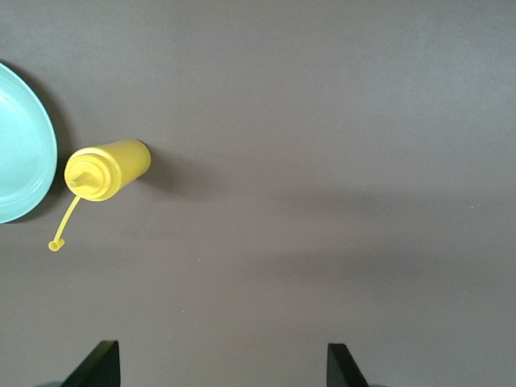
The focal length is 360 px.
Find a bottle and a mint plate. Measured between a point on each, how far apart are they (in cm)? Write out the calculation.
Bottle: pixel (108, 169), depth ≈ 30.5 cm
Mint plate: pixel (0, 138), depth ≈ 42.1 cm
Gap in the image plane ≈ 18.5 cm
Depth gap = 42.1 − 30.5 = 11.6 cm
Straight-line distance = √(gap in the image plane² + depth gap²) = √(18.5² + 11.6²) = 21.8 cm
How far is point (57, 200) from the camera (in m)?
0.452
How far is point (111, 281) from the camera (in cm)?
48.9
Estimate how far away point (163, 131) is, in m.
0.433
